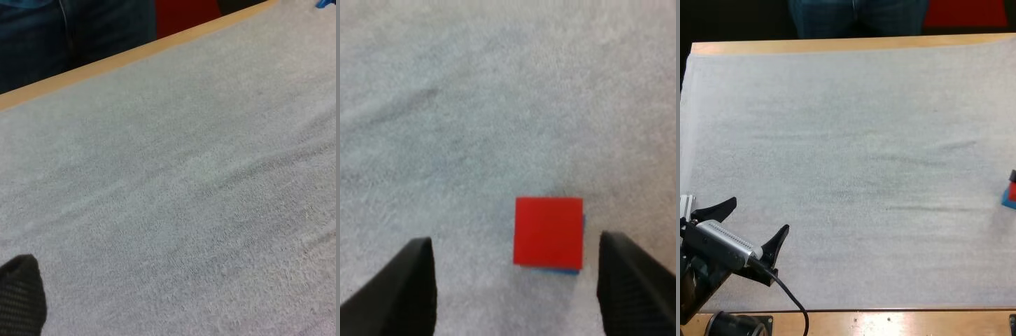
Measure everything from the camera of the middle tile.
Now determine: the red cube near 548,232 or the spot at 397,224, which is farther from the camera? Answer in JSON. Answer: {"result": "spot at 397,224"}
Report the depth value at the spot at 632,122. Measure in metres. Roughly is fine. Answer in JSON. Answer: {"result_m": 0.33}
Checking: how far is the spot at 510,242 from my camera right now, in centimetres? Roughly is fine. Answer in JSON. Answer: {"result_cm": 32}
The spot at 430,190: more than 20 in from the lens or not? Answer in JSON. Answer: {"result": false}
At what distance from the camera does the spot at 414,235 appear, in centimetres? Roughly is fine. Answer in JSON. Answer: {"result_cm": 33}
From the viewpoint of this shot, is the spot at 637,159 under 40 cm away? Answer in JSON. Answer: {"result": true}
